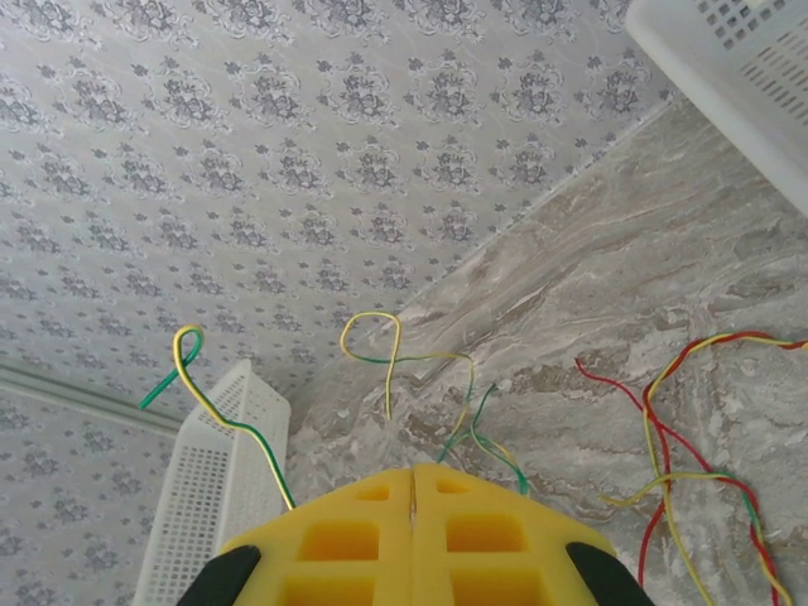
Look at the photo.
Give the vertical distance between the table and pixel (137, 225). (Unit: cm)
33.7cm
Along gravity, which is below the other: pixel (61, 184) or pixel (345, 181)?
pixel (345, 181)
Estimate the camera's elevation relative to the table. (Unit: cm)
36.2cm
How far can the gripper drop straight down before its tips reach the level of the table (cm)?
29.8cm
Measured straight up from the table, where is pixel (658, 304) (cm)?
0.0cm
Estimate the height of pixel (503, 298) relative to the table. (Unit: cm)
0.0cm
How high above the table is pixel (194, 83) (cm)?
35.9cm
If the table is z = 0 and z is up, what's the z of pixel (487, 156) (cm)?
8.0cm
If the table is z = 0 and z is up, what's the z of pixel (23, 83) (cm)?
48.1cm
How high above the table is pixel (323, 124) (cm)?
23.9cm
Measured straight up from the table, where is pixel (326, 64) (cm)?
27.2cm
